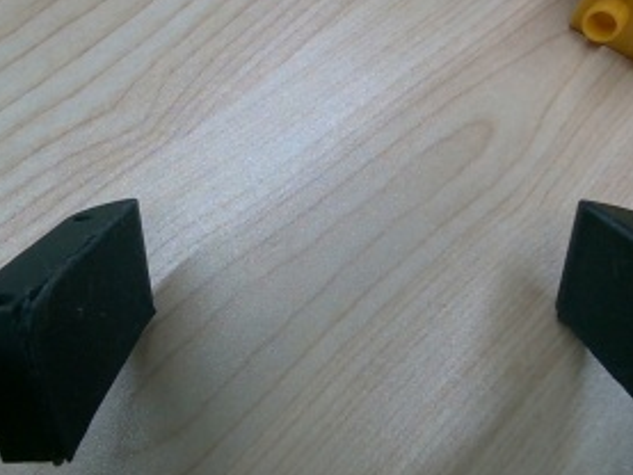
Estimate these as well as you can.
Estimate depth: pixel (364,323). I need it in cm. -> 9.8 centimetres
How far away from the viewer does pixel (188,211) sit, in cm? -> 10.8 centimetres
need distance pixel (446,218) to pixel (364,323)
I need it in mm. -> 30 millimetres
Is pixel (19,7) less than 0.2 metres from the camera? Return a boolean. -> True
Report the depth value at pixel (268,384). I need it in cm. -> 9.3 centimetres
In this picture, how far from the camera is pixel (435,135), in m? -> 0.116 metres
